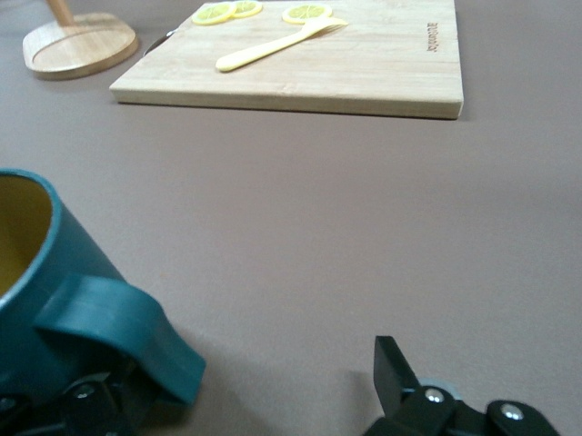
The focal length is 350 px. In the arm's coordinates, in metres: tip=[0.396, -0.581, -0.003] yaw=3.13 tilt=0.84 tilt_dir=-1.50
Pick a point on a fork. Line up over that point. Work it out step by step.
Fork: at (273, 48)
Going straight down, the gripper lands at: (273, 358)
Offset right in the image ≈ -0.004 m
Offset up in the image ≈ 0.306 m
Image right, in the arm's axes = (cos(yaw), sin(yaw)) = (cos(3.13), sin(3.13)) = (-1.000, 0.012)
Image up, in the arm's axes = (-sin(yaw), cos(yaw)) = (-0.012, -1.000)
Move = offset right * image right + offset up * image up = -0.004 * (-1.000, 0.012) + 0.306 * (-0.012, -1.000) = (0.000, -0.306) m
New position = tip + move = (0.396, -0.581) + (0.000, -0.306) = (0.396, -0.887) m
Distance to move = sqrt(0.000^2 + (-0.306)^2) = 0.306 m
Lined up to begin with (within 0.02 m)? 0.306 >= 0.02, so no
